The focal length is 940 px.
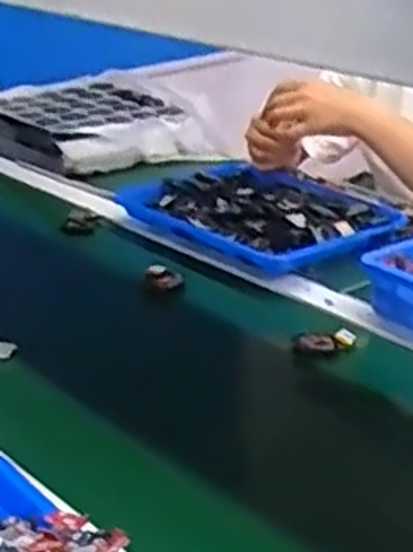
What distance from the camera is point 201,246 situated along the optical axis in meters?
1.109

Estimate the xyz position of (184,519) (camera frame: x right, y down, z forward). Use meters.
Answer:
(-0.027, 0.295, 1.127)

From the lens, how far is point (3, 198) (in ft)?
5.344

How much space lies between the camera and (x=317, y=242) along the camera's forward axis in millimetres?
1069

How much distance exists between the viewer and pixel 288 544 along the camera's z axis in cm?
117.2

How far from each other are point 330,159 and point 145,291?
47.7cm

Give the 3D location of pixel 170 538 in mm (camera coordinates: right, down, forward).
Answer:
(-44, 318, 1127)

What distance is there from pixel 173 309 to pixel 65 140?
1.342 feet

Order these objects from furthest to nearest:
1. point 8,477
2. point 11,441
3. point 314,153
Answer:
point 314,153
point 11,441
point 8,477

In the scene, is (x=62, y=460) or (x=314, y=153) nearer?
(x=62, y=460)

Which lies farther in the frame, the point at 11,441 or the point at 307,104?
the point at 307,104

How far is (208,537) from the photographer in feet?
3.740

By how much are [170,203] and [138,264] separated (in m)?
0.125

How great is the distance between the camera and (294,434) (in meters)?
1.178

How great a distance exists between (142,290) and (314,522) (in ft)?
1.238

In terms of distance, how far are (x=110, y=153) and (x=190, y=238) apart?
375 mm

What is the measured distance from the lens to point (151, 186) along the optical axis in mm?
1260

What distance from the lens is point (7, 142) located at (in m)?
1.477

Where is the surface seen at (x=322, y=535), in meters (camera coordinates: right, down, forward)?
(0.148, 0.331, 1.180)

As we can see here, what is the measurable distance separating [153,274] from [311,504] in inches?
14.53

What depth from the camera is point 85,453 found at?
106.7cm

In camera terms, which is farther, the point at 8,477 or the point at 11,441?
the point at 11,441

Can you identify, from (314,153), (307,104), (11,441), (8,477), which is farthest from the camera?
(314,153)
